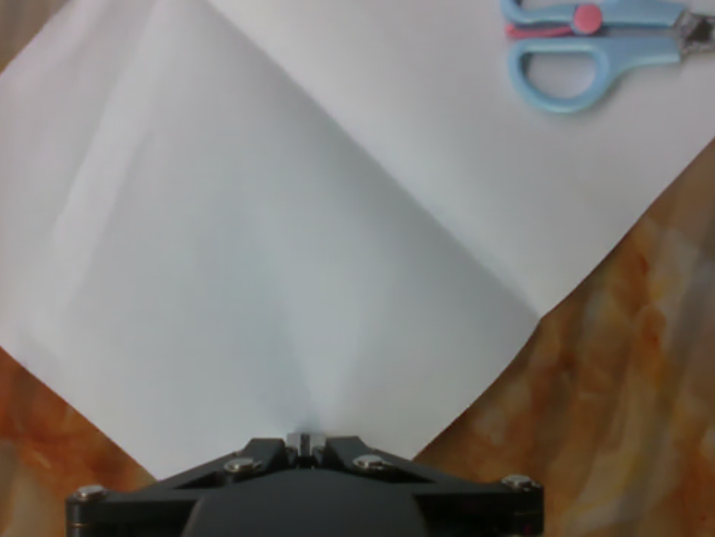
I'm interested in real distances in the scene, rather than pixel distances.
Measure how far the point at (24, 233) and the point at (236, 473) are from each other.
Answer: 6.6 inches
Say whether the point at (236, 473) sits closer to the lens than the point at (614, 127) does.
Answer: yep
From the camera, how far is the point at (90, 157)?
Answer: 9.7 inches
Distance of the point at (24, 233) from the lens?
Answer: 9.7 inches
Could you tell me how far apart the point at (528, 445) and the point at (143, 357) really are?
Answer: 5.9 inches
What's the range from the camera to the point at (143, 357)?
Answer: 9.9 inches
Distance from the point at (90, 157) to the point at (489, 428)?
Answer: 7.2 inches
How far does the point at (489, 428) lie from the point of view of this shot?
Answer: 10.4 inches
